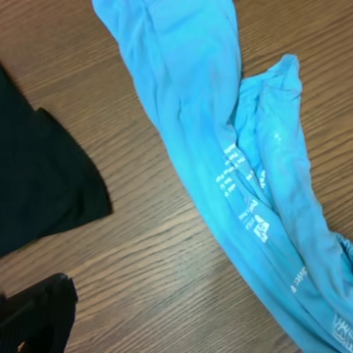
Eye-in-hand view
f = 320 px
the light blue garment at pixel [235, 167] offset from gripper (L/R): 12 mm right
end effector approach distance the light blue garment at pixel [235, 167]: 246 mm
